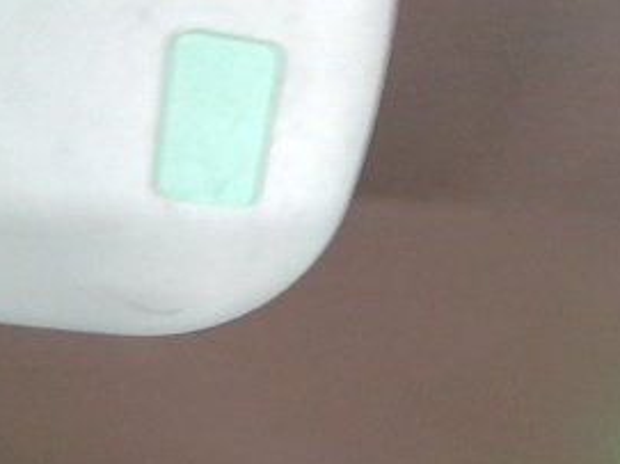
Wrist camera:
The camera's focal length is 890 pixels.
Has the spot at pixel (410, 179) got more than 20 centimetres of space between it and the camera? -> Yes
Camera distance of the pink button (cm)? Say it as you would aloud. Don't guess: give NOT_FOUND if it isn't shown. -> NOT_FOUND
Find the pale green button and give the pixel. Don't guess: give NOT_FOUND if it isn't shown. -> (216, 117)
